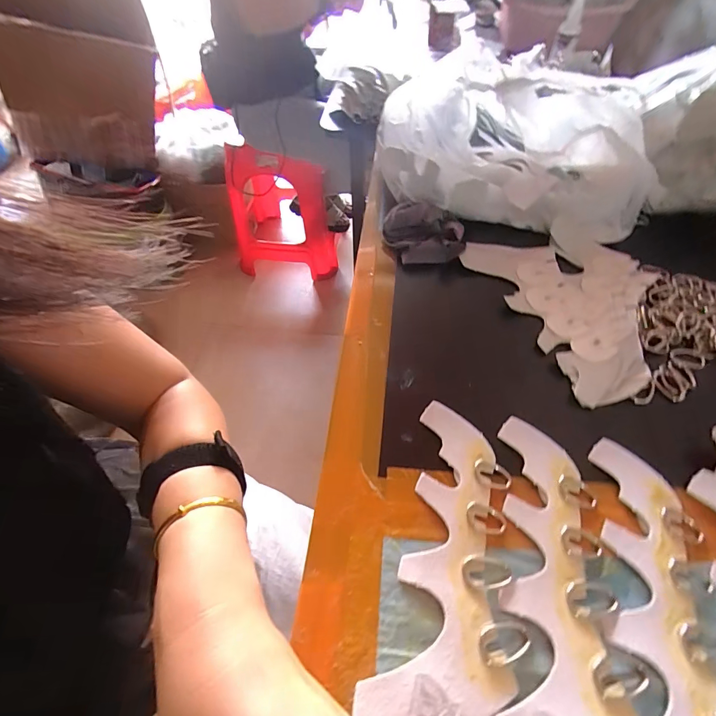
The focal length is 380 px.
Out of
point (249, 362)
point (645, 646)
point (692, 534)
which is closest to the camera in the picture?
point (645, 646)

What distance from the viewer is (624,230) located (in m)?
0.453

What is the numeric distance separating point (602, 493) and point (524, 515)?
2.57 inches

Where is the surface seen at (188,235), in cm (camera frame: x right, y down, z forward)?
(-71.8, -51.7, 160.7)

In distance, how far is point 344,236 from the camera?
157.7cm

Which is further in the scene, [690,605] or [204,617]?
[690,605]

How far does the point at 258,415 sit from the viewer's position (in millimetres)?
1240

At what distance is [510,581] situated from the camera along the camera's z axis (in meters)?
0.248

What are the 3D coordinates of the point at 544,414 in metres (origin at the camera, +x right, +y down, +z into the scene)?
(0.174, 0.053, 0.353)

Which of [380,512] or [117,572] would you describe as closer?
[380,512]

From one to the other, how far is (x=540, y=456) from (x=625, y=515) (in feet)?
0.218

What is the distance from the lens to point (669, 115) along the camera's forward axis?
1.458 feet

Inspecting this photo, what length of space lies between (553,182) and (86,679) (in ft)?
2.176

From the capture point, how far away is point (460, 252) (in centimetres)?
42.8

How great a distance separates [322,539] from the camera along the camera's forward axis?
270 mm

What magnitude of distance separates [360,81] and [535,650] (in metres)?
0.823

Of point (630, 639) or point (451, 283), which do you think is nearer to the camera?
point (630, 639)

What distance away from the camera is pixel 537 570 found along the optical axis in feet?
0.829

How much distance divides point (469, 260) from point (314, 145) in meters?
0.875

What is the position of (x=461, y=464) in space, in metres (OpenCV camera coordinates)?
(0.080, 0.083, 0.296)

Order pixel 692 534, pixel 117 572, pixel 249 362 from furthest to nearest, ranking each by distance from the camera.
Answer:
pixel 249 362 → pixel 117 572 → pixel 692 534

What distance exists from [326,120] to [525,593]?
0.752m
